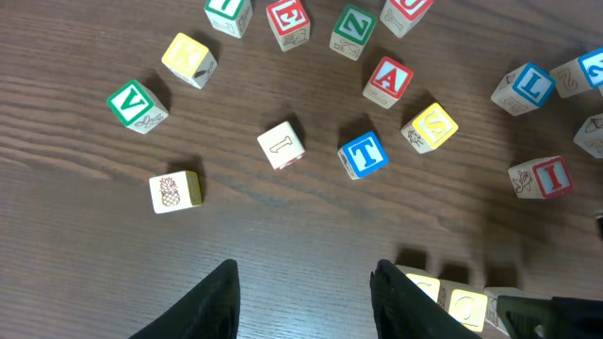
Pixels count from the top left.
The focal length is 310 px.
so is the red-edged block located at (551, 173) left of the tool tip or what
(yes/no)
No
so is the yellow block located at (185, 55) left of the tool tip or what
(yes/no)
Yes
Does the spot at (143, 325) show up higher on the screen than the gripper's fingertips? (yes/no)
No
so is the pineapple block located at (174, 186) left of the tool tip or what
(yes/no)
Yes
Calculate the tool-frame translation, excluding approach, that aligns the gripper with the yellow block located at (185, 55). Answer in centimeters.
Left: 9.9 cm, up: 4.6 cm
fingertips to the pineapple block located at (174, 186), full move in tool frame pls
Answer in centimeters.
Left: 10.4 cm, down: 4.9 cm, forward: 14.5 cm
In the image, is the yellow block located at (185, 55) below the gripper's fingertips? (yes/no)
No
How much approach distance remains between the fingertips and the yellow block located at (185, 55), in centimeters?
20.2 cm
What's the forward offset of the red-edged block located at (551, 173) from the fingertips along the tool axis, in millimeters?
158 mm
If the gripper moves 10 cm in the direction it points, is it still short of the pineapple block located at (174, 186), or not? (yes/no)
Yes
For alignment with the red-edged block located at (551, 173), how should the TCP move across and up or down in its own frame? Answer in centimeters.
Right: 21.0 cm, down: 4.3 cm
